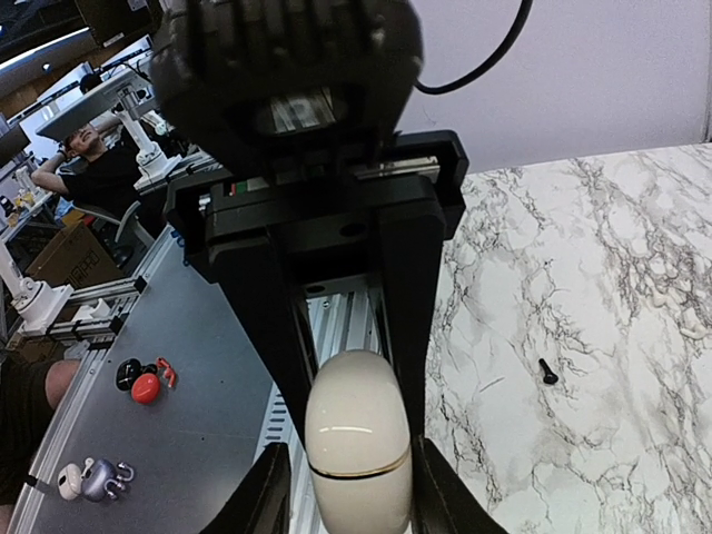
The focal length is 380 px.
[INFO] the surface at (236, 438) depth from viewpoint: 39.7 centimetres
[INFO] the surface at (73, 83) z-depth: 291.1 centimetres
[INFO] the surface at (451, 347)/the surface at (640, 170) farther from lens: The surface at (640, 170)
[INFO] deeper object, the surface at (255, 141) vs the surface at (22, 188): The surface at (22, 188)
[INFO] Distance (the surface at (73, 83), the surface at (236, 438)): 416.8 centimetres
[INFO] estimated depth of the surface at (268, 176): 10.9 centimetres
